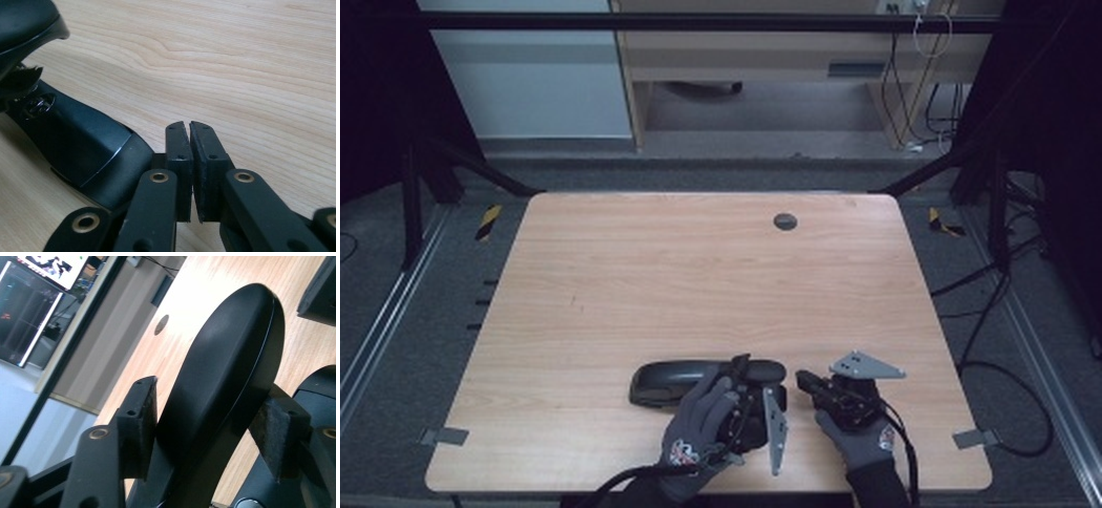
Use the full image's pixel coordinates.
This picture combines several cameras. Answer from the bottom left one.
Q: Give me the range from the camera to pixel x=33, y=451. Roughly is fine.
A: Around 54 inches
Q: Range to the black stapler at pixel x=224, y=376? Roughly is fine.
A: Around 3 inches
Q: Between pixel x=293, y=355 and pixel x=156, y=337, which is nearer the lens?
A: Pixel x=293, y=355
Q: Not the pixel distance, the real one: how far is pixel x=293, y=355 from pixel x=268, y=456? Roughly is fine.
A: Around 5 inches
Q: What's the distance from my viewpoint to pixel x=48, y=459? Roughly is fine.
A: Around 56 inches
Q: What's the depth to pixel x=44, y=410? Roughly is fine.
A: Around 53 inches
